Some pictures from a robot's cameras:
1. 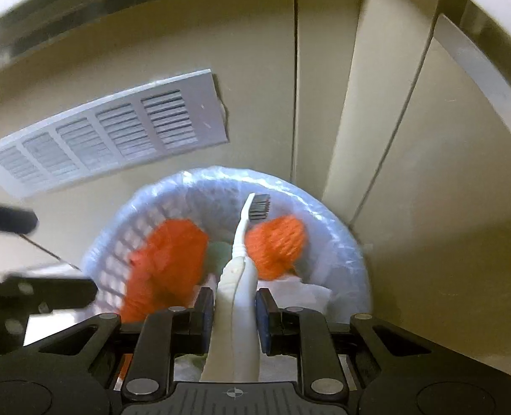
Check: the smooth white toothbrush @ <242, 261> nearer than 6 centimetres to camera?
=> No
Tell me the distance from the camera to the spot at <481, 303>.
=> From where the picture was taken, the spot at <481, 303> is about 11.6 centimetres away.
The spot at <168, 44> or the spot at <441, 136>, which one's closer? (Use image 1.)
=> From the camera's viewpoint, the closer of the spot at <441, 136> and the spot at <168, 44> is the spot at <441, 136>.
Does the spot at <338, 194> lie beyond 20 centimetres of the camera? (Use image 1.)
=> Yes
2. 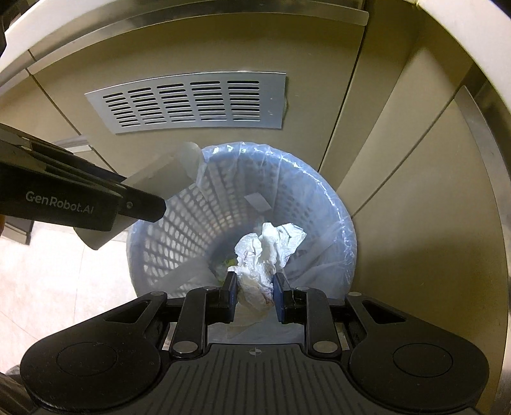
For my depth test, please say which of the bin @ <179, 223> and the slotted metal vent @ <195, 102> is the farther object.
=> Depth comparison of the bin @ <179, 223> and the slotted metal vent @ <195, 102>: the farther is the bin.
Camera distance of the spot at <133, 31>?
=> The spot at <133, 31> sits 13.5 centimetres from the camera.
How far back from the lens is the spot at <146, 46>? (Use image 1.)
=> Along the camera's viewing axis, the spot at <146, 46> is 16.7 centimetres out.
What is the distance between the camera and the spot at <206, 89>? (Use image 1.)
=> The camera is separated from the spot at <206, 89> by 20.8 centimetres.
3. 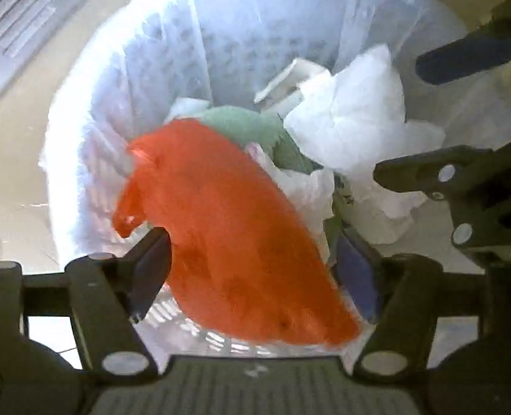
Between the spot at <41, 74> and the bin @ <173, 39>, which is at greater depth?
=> For the spot at <41, 74> versus the bin @ <173, 39>, the deeper object is the bin @ <173, 39>.
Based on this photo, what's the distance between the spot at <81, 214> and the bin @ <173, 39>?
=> The estimated distance from the bin @ <173, 39> to the spot at <81, 214> is 11.5 centimetres.
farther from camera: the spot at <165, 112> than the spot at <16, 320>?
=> Yes
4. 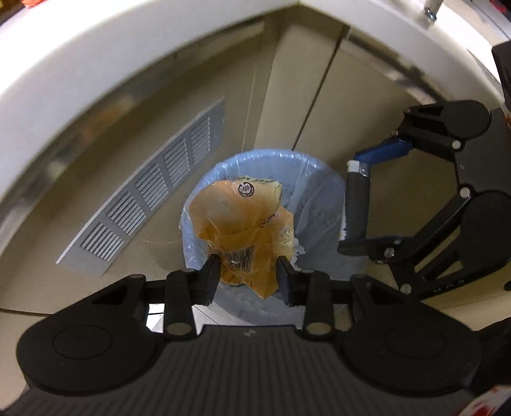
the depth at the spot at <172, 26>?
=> From the viewpoint of this photo, the spot at <172, 26> is 9.3 centimetres away.
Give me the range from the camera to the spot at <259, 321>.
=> The camera sees the spot at <259, 321> at a depth of 24.0 centimetres.
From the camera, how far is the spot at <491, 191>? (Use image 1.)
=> From where the picture was taken, the spot at <491, 191> is about 10.2 centimetres away.
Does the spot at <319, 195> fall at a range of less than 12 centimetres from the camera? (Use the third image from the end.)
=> No
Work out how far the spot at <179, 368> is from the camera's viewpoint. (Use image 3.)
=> Seen from the camera, the spot at <179, 368> lies at a depth of 6.5 centimetres.
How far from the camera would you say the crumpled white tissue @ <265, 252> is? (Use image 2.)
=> From the lens, the crumpled white tissue @ <265, 252> is about 15.3 centimetres away.
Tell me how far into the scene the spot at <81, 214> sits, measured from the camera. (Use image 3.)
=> From the lens, the spot at <81, 214> is about 19.9 centimetres away.
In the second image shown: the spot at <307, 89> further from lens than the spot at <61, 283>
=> No
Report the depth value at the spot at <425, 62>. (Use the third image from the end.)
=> Seen from the camera, the spot at <425, 62> lies at a depth of 11.1 centimetres.
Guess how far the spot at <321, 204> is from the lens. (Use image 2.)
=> The spot at <321, 204> sits 25.9 centimetres from the camera.
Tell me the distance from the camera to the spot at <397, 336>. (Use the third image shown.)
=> Looking through the camera, the spot at <397, 336> is about 7.3 centimetres away.
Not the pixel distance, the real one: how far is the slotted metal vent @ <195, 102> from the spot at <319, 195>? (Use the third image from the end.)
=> A straight line from the slotted metal vent @ <195, 102> to the spot at <319, 195> would be 16.7 centimetres long.
